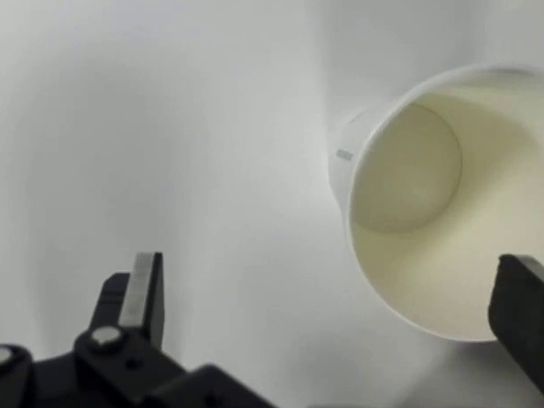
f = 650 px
| point (x=135, y=243) range from camera | 275 millimeters |
| point (x=330, y=105) depth from viewpoint | 273 millimeters |
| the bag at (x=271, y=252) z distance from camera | bag not found |
